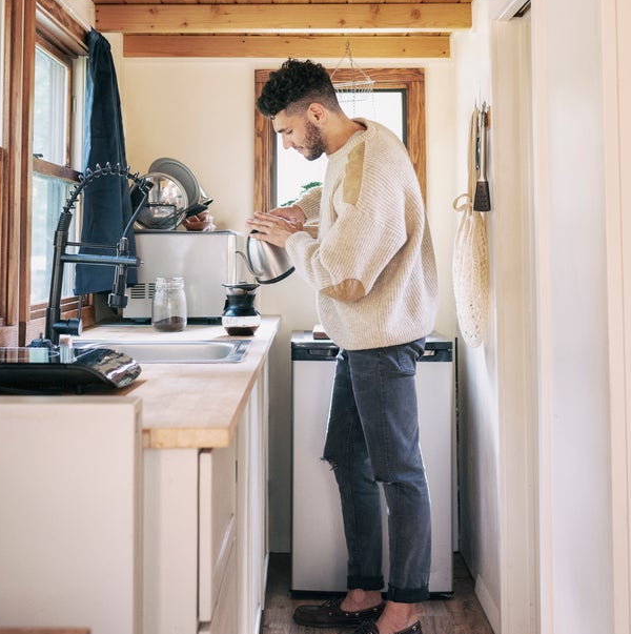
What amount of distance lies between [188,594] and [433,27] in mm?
2414

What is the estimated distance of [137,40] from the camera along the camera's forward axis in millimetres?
2915

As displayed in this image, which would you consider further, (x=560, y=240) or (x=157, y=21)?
(x=157, y=21)

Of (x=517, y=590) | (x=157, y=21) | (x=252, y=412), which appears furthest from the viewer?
(x=157, y=21)

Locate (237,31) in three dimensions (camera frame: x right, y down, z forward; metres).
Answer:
(-0.33, -1.19, 2.72)

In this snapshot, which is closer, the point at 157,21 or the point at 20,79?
the point at 20,79

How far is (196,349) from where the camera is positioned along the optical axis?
2.11 m

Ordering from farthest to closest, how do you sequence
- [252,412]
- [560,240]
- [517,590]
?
[517,590] > [252,412] > [560,240]

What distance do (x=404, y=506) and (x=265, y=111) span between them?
1.31 metres

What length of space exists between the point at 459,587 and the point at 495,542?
0.42 meters

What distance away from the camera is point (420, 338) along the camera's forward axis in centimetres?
201

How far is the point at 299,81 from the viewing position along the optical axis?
6.38 ft

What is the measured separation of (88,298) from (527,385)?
1725mm

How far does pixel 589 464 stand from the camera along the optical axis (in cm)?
143

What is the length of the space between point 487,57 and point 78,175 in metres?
1.59

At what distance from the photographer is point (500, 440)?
2283 mm

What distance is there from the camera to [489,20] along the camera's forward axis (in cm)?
233

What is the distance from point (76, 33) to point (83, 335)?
114 cm

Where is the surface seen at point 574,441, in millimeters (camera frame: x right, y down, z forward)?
(584, 280, 1509)

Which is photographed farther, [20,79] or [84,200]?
[84,200]

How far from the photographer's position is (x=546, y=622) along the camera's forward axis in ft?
5.65

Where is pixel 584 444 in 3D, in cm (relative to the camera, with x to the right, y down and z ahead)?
(58, 28, 146)

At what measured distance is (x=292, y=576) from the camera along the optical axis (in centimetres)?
250
